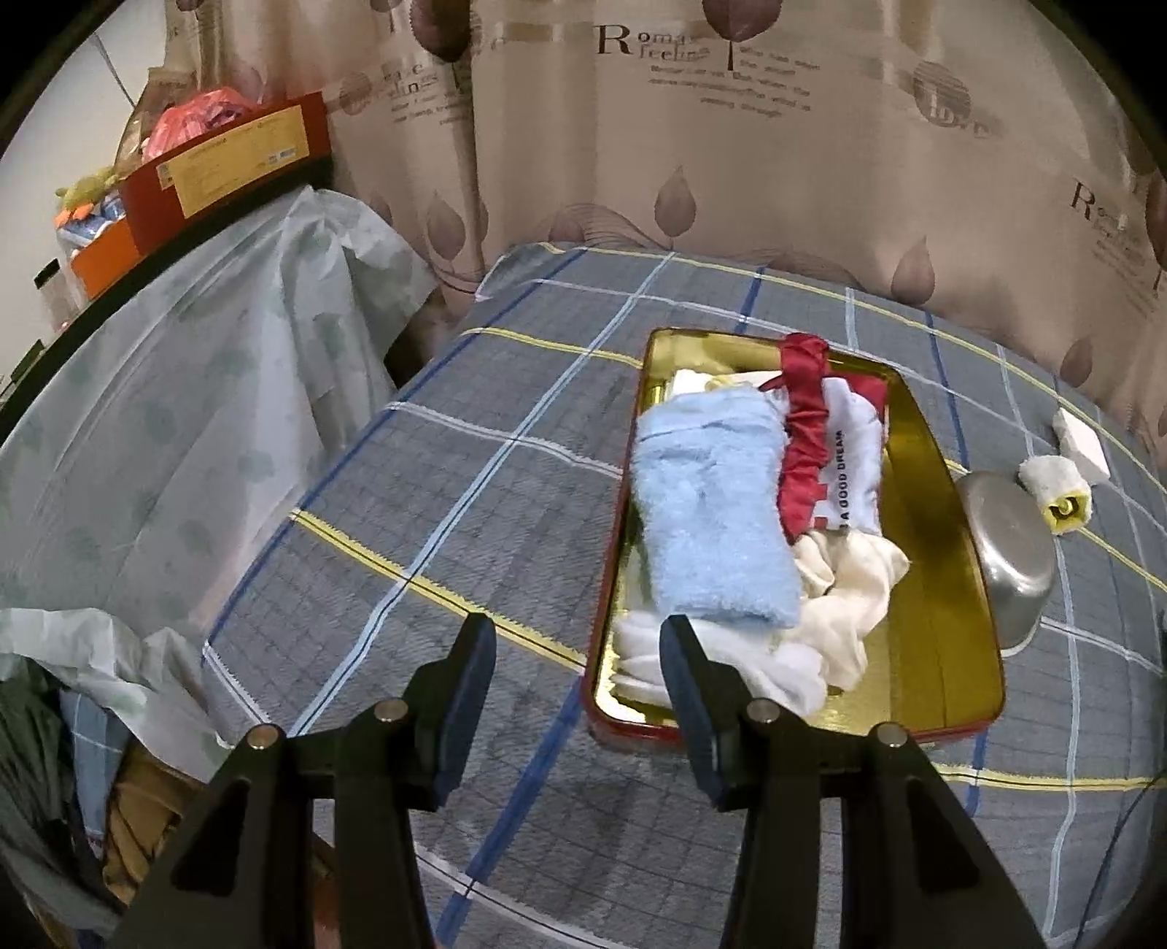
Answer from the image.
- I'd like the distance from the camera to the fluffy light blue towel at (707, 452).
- Roughly 18.8 cm from the viewpoint.
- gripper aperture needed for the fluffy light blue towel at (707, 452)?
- 5.7 cm or so.
